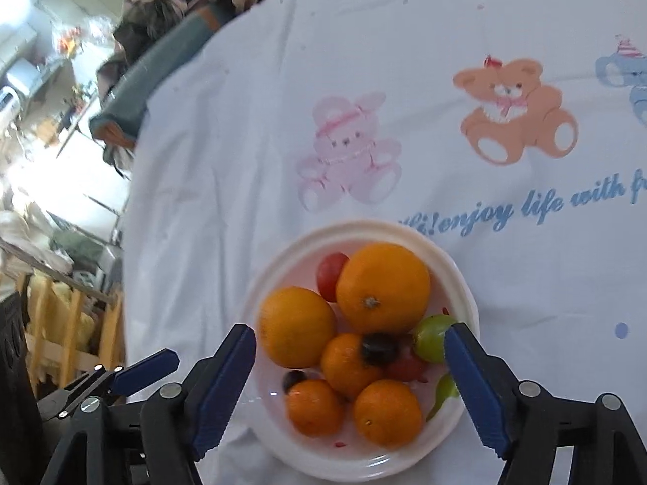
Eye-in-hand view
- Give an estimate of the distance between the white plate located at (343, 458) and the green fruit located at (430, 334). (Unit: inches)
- About 4 in, straight-line.
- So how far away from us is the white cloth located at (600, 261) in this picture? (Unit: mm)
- It's about 153 mm away.
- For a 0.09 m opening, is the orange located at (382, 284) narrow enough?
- yes
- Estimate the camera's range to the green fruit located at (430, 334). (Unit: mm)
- Estimated at 168 mm.
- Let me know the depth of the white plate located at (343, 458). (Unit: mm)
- Estimated at 178 mm.
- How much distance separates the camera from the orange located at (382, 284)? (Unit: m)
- It's about 0.18 m away.
